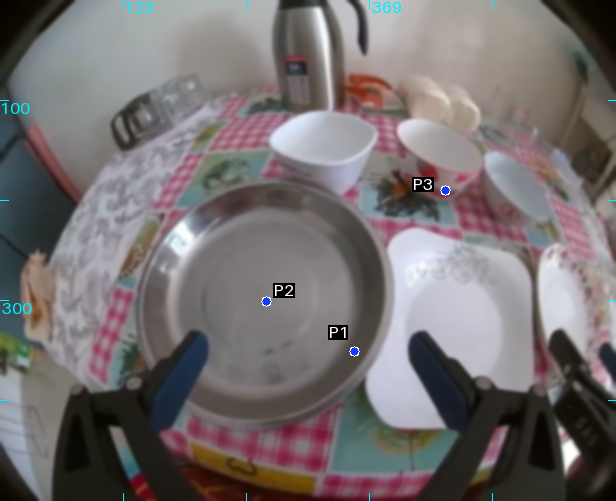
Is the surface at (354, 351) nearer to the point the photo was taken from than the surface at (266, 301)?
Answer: Yes.
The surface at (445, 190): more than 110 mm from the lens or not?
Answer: Yes.
